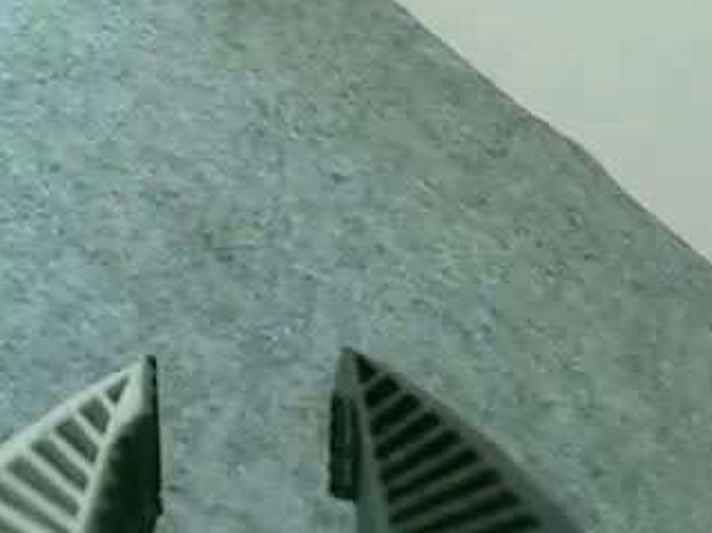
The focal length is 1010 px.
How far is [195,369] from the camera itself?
272 millimetres

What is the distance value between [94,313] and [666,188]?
0.266 m

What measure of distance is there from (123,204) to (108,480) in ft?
0.662

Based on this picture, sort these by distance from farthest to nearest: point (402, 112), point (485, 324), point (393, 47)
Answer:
point (393, 47) > point (402, 112) > point (485, 324)

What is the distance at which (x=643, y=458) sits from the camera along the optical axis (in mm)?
340

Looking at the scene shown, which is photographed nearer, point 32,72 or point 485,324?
point 32,72

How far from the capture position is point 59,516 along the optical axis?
9.8 cm

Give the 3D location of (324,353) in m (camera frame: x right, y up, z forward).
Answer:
(-0.009, -0.026, 0.299)

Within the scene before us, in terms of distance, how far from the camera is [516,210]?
39.2cm

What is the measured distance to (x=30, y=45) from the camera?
320mm

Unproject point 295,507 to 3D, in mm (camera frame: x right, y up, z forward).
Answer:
(-16, -61, 260)

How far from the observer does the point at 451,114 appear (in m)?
0.418

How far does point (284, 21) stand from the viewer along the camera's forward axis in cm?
40.4

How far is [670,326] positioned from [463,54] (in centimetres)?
14.7

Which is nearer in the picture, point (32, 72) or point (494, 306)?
point (32, 72)

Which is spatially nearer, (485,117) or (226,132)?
(226,132)

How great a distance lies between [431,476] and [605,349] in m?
0.271

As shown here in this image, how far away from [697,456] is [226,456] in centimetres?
17.6

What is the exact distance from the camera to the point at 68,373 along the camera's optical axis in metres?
0.251

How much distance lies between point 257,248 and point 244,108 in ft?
0.217

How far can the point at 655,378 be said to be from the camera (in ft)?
1.216

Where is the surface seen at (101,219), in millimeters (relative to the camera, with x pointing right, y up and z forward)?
(-74, 14, 288)

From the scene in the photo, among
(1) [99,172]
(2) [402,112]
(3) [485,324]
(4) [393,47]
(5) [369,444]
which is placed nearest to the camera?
(5) [369,444]
